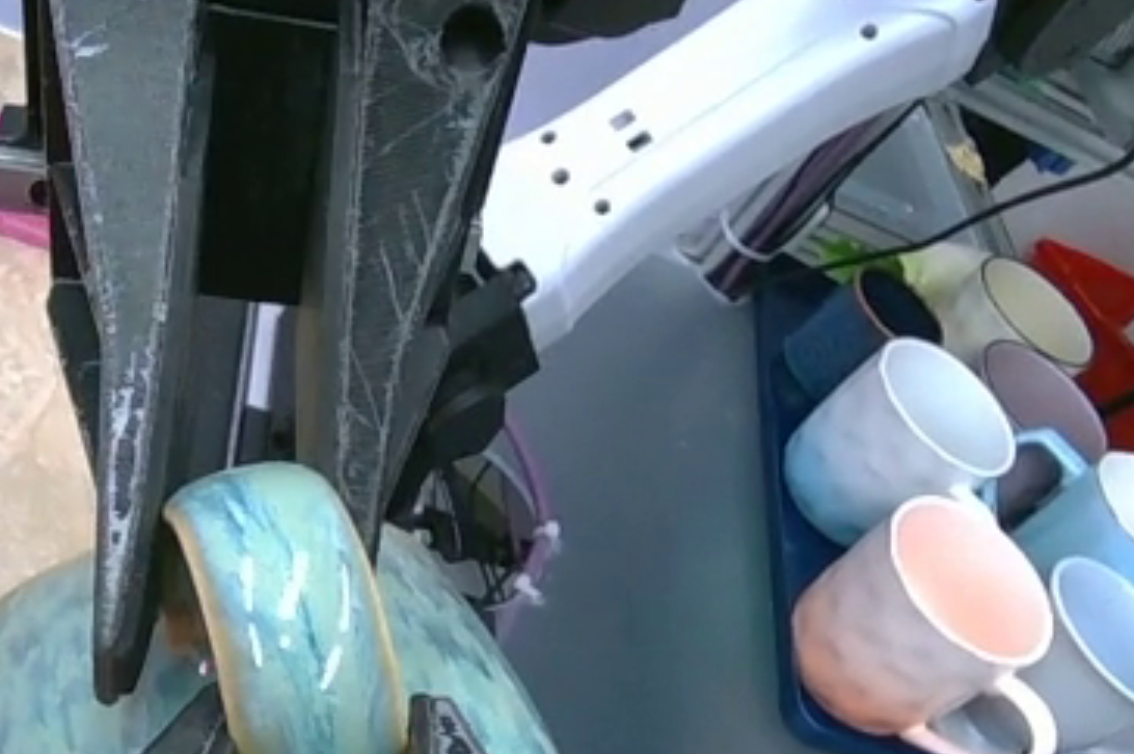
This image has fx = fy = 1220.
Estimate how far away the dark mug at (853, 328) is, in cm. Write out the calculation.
Actual span ≈ 8.0 cm
Edge pixels: (787, 361), (916, 298)
Span in the image = √((916 - 787)² + (361 - 298)²) = 144 px
Depth = focal length × actual span / span in the image = 1220 × 8.0 / 144 = 67.8 cm
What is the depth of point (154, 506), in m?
0.138
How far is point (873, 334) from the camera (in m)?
0.661
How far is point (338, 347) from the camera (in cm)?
14.1
